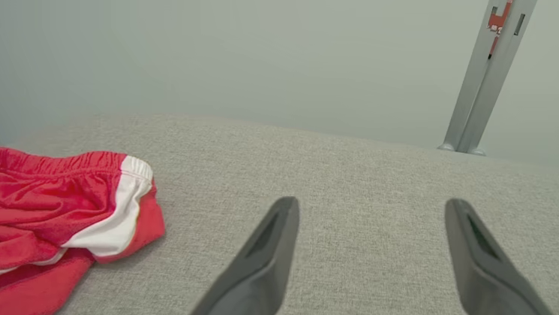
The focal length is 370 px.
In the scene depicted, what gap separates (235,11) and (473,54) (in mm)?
417

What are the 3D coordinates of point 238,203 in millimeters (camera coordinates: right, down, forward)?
(-31, 36, 295)

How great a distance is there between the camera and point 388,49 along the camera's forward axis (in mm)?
638

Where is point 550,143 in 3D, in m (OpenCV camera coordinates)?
(0.543, -0.034, 0.650)

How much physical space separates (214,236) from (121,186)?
0.07m

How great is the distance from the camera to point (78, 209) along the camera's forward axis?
23.5cm

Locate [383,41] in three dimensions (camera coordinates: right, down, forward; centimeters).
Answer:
(18.2, -20.3, 63.4)

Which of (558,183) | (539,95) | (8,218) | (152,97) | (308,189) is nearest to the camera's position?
(8,218)

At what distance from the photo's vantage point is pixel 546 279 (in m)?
0.23

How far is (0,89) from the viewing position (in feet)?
2.73

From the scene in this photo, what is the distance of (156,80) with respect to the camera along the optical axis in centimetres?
75.5

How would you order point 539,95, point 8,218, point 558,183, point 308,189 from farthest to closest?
point 539,95
point 558,183
point 308,189
point 8,218

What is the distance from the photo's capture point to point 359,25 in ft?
2.07

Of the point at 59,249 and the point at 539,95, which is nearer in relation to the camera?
the point at 59,249

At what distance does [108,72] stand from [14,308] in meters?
0.64

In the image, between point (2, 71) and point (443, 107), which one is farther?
point (2, 71)

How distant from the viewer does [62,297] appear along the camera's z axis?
0.708 feet

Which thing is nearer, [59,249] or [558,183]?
[59,249]

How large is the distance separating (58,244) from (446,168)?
0.33m

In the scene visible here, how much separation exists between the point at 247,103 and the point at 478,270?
0.69m

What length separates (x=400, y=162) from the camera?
370 millimetres

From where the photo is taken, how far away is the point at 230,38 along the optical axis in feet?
2.26

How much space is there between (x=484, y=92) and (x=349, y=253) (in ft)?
1.79
